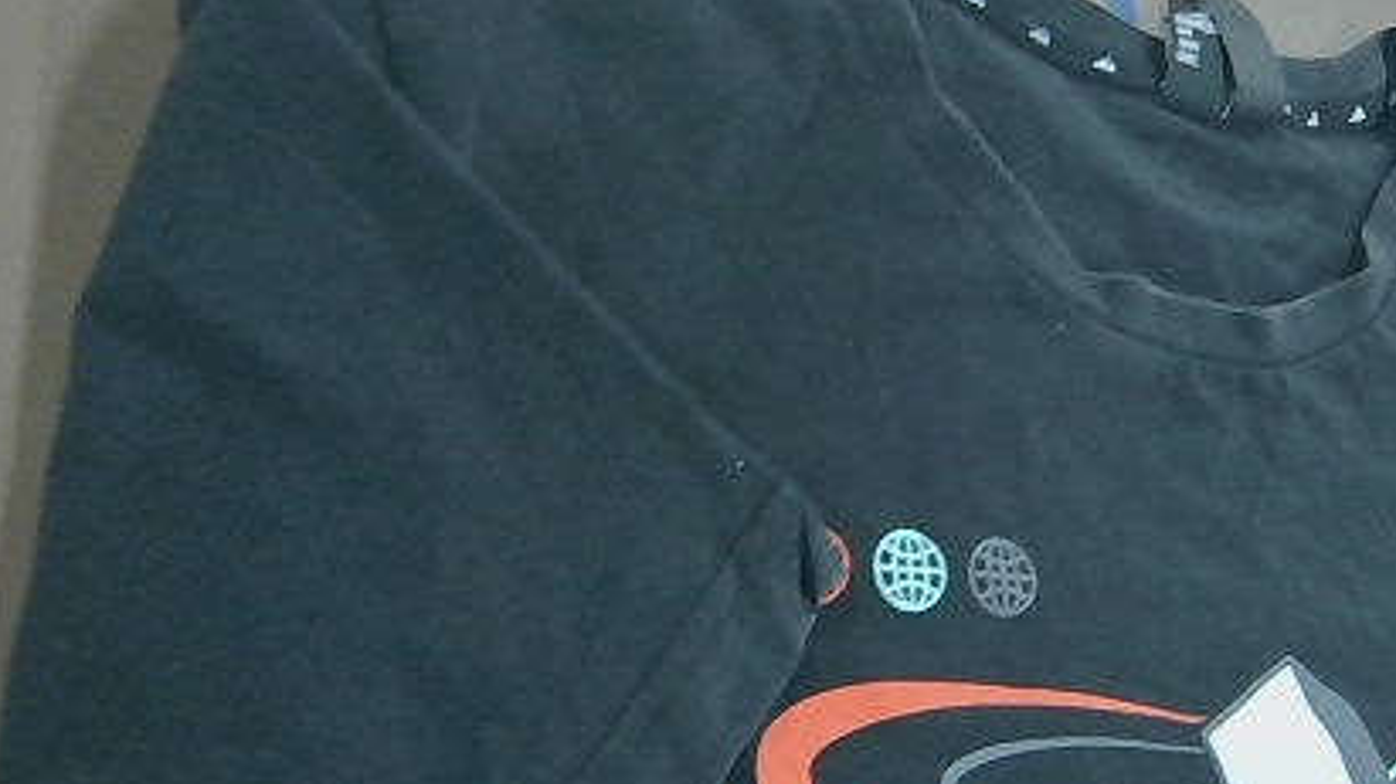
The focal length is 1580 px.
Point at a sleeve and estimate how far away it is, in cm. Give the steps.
Position in the image: (416, 612)
Opposite edges: (39, 552), (777, 688)
Span in the image = √((777 - 39)² + (688 - 552)²) = 750 px
Actual span ≈ 12.9 cm
Depth = focal length × actual span / span in the image = 1580 × 12.9 / 750 = 27.2 cm
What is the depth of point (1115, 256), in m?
0.399
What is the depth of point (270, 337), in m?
0.274
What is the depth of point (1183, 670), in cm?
36.4
